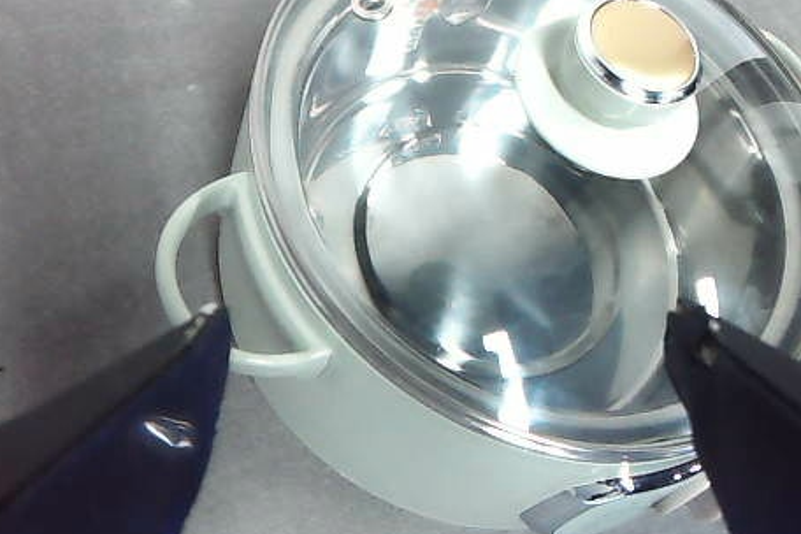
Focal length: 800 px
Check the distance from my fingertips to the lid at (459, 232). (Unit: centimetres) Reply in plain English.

The Euclidean distance from the gripper fingertips to the lid at (459, 232) is 26.9 centimeters.

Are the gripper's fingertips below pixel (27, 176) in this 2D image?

Yes.

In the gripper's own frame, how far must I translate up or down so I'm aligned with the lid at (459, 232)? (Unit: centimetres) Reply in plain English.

The up/down move of the end effector in its own frame that lines it up with the lid at (459, 232) is 9.9 centimeters down.

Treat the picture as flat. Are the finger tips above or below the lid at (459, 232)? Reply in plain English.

In the picture, the finger tips are below the lid at (459, 232).

